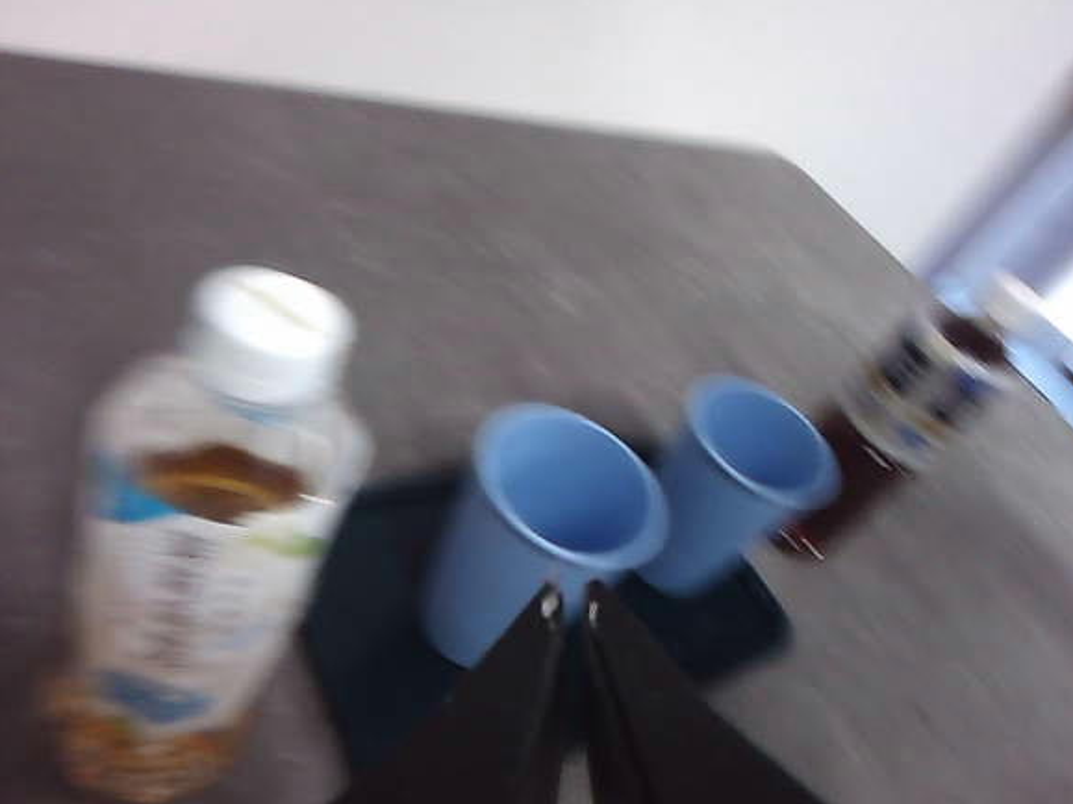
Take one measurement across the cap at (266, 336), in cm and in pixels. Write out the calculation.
Actual span ≈ 3.2 cm
Endpoints: (245, 400), (287, 275)
Apparent span = √((287 − 245)² + (400 − 275)²) = 132 px
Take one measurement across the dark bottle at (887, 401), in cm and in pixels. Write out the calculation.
Actual span ≈ 6.3 cm
Endpoints: (859, 374), (937, 451)
Apparent span = √((937 − 859)² + (451 − 374)²) = 110 px
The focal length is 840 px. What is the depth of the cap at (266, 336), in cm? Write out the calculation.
Depth = focal length × actual span ÷ apparent span = 840 × 3.2 ÷ 132 = 20.4 cm
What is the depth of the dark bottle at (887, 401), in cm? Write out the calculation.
Depth = focal length × actual span ÷ apparent span = 840 × 6.3 ÷ 110 = 48.1 cm
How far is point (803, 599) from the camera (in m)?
0.530
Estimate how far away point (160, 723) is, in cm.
26.1
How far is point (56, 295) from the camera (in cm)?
45.4
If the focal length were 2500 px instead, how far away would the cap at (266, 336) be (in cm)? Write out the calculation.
Depth = focal length × actual span ÷ apparent span = 2500 × 3.2 ÷ 132 = 60.6 cm
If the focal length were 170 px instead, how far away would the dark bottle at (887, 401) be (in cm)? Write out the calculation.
Depth = focal length × actual span ÷ apparent span = 170 × 6.3 ÷ 110 = 9.7 cm
